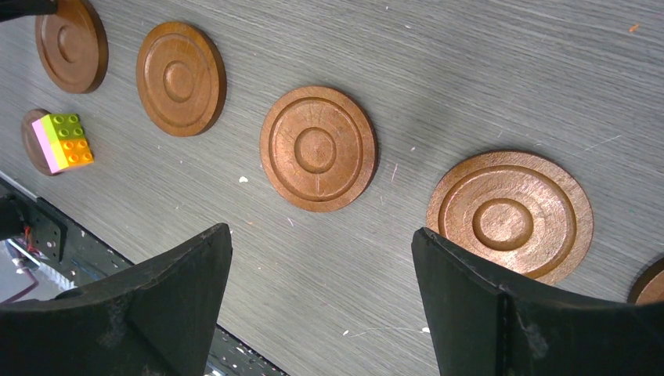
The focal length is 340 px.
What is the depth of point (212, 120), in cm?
33.2
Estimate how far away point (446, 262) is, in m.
0.107
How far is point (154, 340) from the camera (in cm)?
8.4
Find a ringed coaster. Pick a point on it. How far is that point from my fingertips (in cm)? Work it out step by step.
Where the fingertips would meet: pixel (321, 233), depth ≈ 14.9 cm
Ringed coaster: pixel (181, 72), depth ≈ 33.3 cm
Forward = object depth − fingertip depth = 33.3 − 14.9 = 18.4 cm
Right of the fingertips ≈ -14.2 cm
Down from the fingertips ≈ -13.6 cm
Distance = √(forward² + right² + down²) = √(18.4² + (-14.2)² + (-13.6)²) = 26.9 cm
